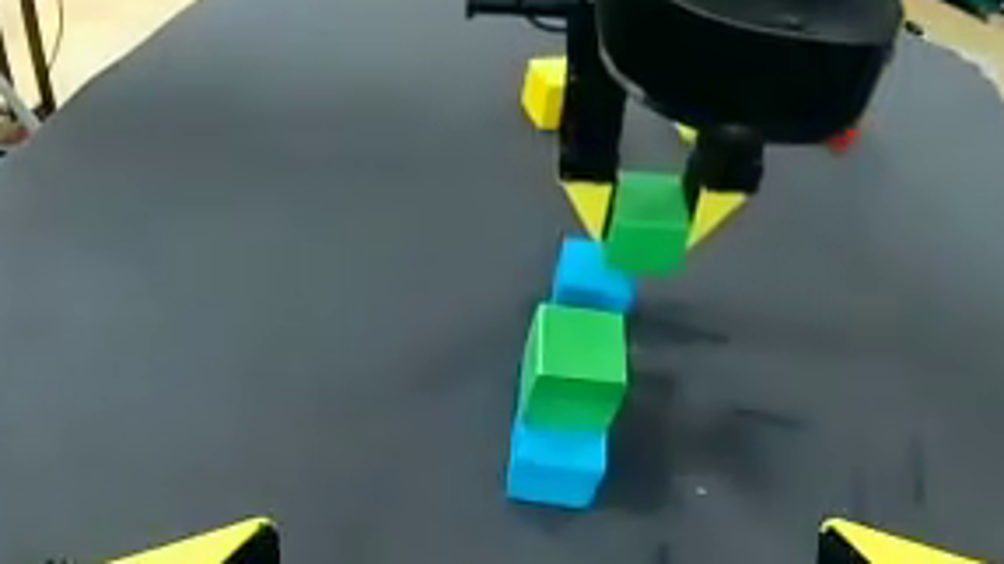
(1) In a depth image where larger numbers mean farther from the camera, which would have the smaller value, the blue cube at (557, 471) or the yellow cube at (540, 71)?
Solution: the blue cube
(2) If y counts upward from the bottom of the image, does max(y of the blue cube at (557, 471), y of the green cube at (578, 352)) equal the y of the blue cube at (557, 471)?
Solution: no
